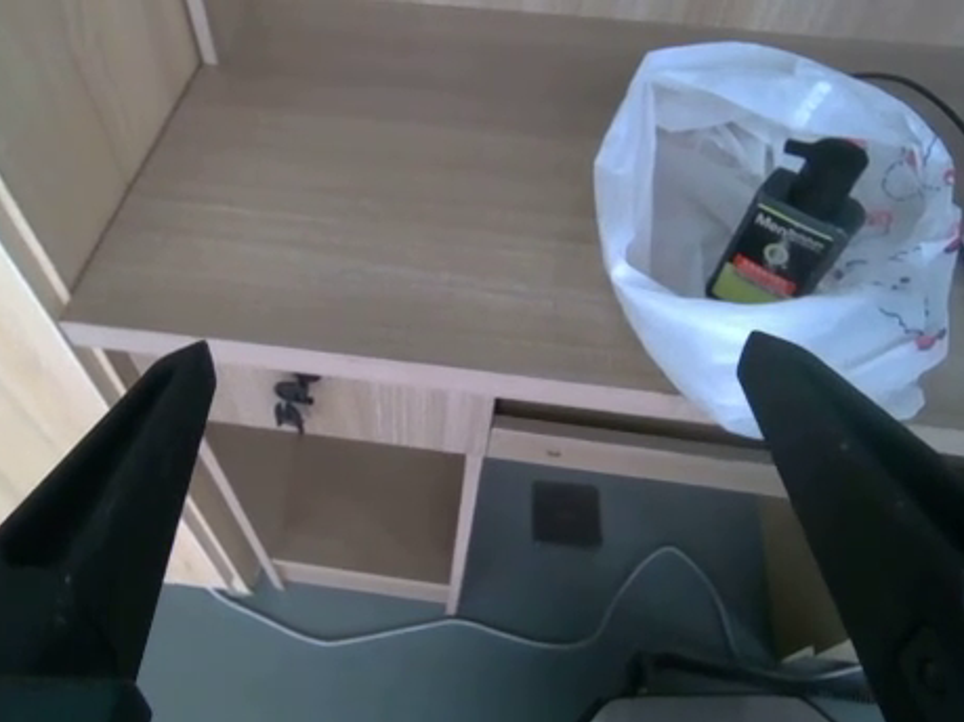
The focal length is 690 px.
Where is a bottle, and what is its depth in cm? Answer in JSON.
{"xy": [803, 219], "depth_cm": 42.6}
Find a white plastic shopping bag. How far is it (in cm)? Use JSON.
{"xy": [725, 97], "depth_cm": 50.1}
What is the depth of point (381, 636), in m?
1.072
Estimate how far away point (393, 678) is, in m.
1.038
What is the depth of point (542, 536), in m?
1.151
